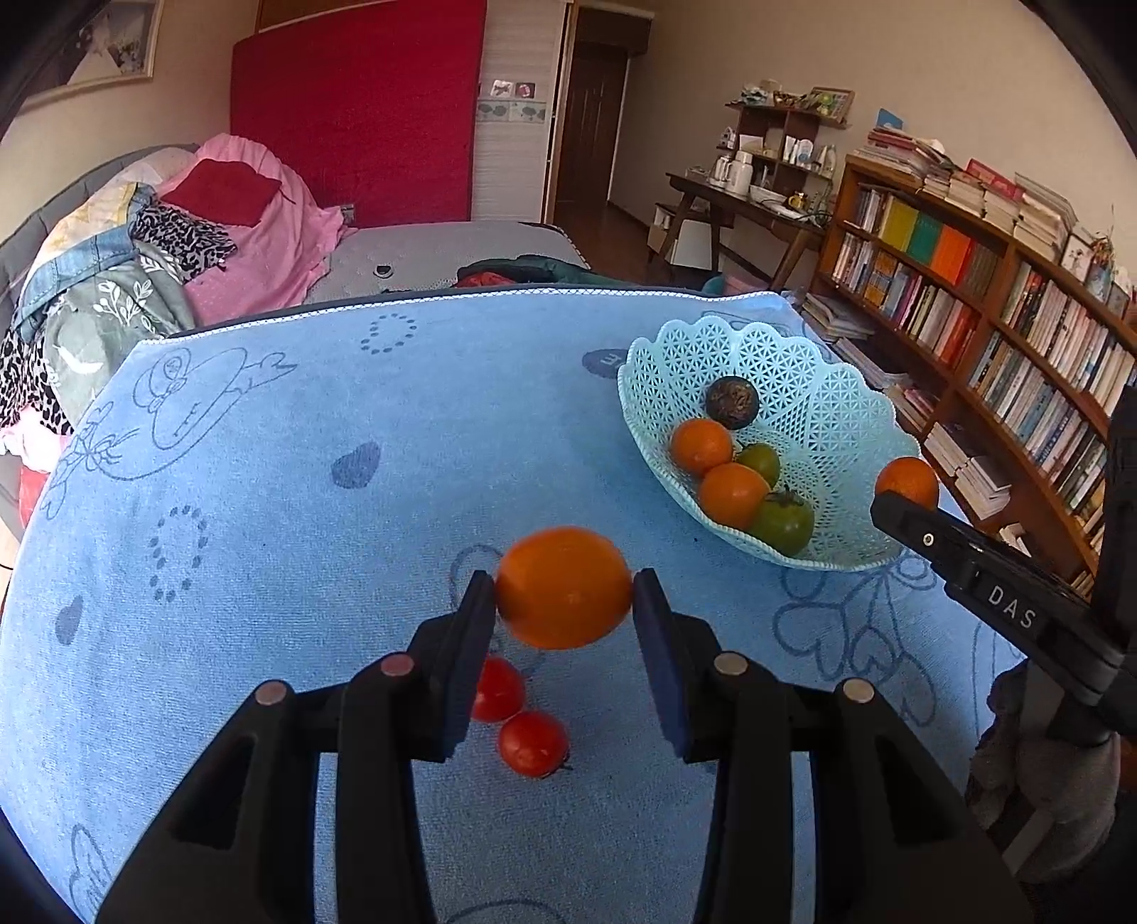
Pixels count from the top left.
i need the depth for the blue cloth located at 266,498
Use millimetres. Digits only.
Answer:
215
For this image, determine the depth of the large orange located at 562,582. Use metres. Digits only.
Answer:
0.114
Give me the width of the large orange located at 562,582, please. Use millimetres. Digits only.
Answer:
38
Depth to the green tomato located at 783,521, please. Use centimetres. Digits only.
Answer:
19.7
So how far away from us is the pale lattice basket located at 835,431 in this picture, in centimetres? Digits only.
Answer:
29.1
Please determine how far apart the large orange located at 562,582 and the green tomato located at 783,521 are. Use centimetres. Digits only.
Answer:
13.7
